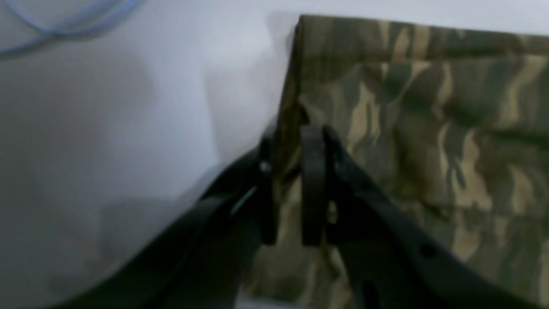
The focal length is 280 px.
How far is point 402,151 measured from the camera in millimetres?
185

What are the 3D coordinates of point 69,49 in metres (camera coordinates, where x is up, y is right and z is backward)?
(0.077, -0.151, -0.220)

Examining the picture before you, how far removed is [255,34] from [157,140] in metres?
0.103

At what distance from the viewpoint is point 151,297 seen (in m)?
0.050

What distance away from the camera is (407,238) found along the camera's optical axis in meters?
0.061

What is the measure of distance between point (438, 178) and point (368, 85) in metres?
0.078

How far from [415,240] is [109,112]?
221 mm

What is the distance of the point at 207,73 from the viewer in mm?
207

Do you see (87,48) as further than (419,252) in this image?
Yes

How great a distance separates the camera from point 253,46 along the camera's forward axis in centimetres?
20.4

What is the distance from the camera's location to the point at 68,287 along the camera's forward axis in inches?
8.29

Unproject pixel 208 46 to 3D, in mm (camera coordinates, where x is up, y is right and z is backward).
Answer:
(78, -47, -208)

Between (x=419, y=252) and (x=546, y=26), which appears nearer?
(x=419, y=252)

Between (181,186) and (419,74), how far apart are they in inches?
7.08

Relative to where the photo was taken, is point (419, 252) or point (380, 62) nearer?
point (419, 252)

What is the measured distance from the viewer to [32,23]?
8.83 inches

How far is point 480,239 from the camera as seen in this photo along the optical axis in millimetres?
178

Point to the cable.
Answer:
(87, 16)
